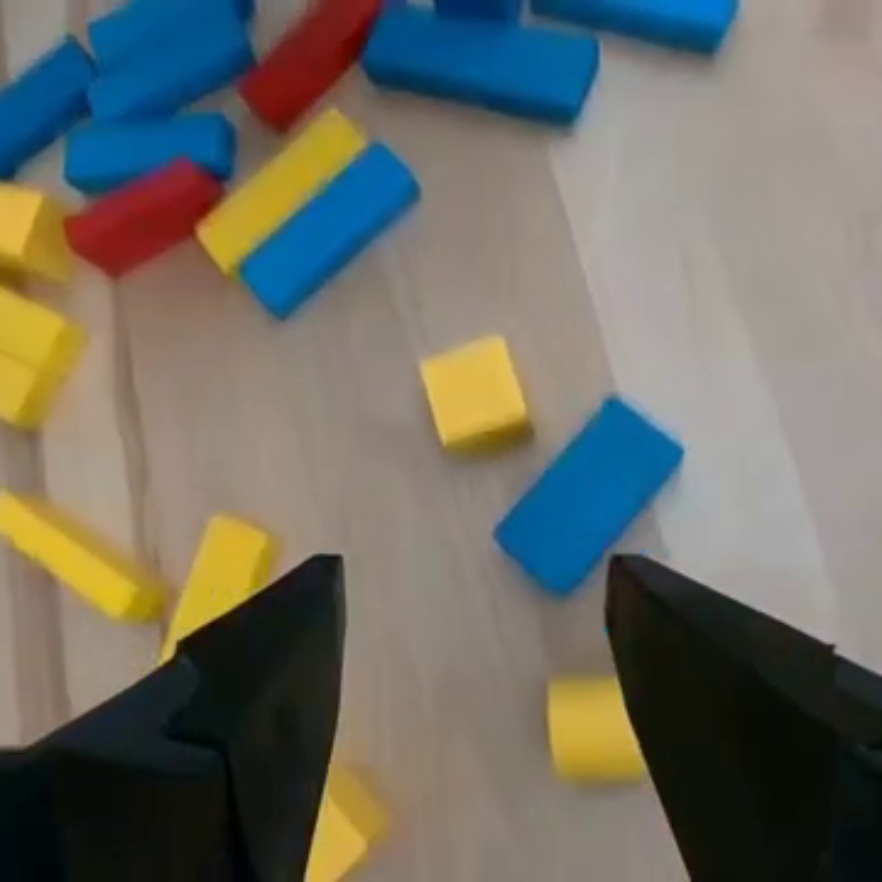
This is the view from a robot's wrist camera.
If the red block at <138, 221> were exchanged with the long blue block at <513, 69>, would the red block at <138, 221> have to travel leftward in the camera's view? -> no
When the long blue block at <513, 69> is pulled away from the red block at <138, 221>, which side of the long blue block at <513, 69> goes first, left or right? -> right
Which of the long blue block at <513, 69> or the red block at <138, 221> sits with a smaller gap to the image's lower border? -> the red block
